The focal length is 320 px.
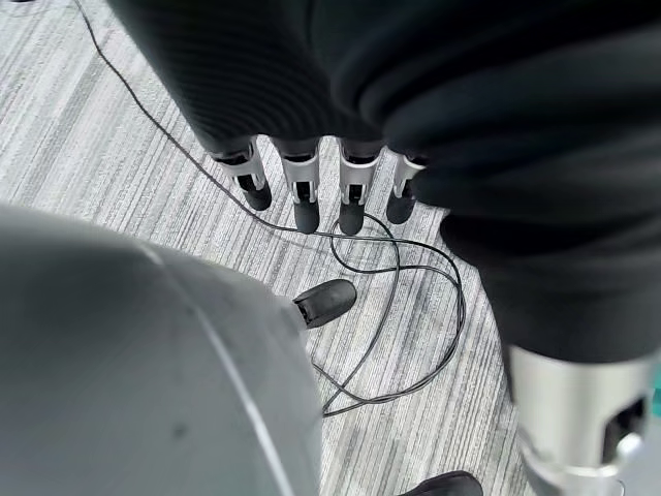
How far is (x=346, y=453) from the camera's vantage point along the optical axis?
50.8cm

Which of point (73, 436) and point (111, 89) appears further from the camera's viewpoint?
point (111, 89)

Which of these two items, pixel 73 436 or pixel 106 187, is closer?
pixel 73 436

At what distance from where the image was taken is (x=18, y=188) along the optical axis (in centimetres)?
50.4

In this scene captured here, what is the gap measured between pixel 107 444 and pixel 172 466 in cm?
2.9

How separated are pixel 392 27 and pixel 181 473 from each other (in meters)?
0.15

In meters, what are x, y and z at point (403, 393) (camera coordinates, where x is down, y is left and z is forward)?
(0.206, -0.106, 0.530)

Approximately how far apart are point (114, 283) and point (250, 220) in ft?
1.50

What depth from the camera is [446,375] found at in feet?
1.78

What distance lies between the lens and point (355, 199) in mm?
181

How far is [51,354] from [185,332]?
4.0 cm

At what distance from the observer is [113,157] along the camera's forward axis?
0.53m

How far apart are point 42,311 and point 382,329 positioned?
475mm

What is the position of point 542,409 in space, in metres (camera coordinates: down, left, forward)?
(0.033, -0.047, 0.074)

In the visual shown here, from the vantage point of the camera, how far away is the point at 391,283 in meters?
0.56

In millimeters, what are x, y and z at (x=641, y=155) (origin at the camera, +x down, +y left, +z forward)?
(-15, -41, 44)

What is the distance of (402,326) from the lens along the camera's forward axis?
1.792ft

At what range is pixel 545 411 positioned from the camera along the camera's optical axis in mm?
74

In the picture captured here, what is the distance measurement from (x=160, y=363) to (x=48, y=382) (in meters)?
0.04

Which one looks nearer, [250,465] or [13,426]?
[13,426]

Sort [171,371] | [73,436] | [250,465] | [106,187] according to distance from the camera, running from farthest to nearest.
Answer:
[106,187] > [250,465] > [171,371] > [73,436]

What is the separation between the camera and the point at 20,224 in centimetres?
11.3

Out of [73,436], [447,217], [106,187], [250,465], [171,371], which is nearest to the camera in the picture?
[447,217]
